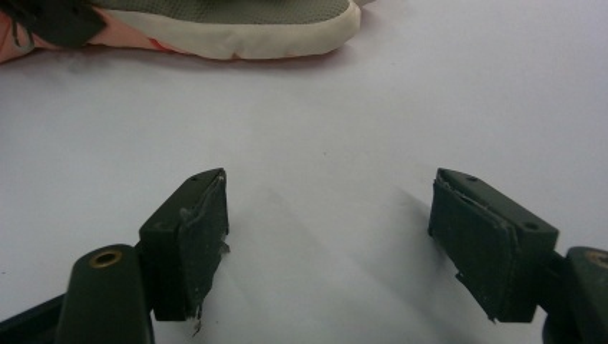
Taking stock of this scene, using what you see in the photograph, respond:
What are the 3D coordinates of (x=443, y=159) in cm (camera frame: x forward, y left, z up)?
(12.2, -5.5, 0.5)

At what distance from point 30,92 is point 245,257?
128 mm

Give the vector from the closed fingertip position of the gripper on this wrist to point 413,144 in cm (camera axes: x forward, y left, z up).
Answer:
(1.4, -3.6, 1.8)

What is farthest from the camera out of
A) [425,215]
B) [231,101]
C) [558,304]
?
[231,101]

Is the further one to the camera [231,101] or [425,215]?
[231,101]

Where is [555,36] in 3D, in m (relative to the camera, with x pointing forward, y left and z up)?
(0.160, -0.130, 0.070)

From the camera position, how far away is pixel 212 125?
0.131 m

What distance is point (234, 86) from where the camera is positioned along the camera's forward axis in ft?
0.463

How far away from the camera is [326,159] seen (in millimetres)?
122

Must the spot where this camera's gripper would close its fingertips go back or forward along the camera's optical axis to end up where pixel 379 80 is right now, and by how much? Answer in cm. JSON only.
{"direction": "forward", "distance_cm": 3.0}

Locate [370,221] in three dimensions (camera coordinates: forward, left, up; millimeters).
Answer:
(110, -24, -18)

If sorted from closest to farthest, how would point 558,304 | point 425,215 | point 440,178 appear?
point 558,304 < point 440,178 < point 425,215

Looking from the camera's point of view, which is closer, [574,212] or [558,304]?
[558,304]

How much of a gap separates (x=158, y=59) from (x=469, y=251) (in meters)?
0.153

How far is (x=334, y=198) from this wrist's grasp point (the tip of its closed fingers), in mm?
5

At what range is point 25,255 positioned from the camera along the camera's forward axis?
4.13 inches

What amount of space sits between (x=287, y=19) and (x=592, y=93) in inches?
5.58

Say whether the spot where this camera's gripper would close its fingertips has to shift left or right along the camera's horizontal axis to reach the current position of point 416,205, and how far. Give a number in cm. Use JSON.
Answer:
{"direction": "right", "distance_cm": 3.2}

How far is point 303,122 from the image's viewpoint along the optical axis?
131 millimetres

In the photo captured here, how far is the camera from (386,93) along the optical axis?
139mm

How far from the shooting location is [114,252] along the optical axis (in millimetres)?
61

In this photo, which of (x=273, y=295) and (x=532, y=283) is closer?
(x=532, y=283)

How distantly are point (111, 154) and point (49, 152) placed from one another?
2.5 centimetres

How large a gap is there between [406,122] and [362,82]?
2.8 centimetres

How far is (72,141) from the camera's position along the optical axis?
128 millimetres

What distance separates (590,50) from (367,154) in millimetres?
132

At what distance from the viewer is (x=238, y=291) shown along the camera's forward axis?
0.325 ft
